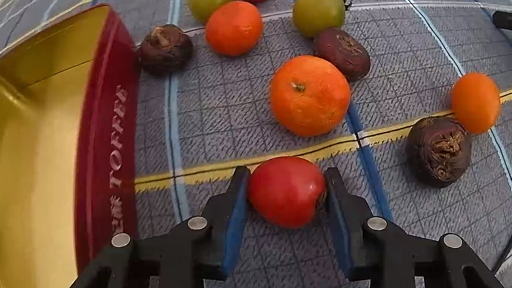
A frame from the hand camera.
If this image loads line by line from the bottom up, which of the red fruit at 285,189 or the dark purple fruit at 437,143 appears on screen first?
the red fruit

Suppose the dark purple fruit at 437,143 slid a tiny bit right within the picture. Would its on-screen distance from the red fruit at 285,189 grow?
yes

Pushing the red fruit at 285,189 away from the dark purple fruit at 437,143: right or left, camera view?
left

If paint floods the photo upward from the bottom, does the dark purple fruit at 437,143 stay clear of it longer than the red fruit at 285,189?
yes

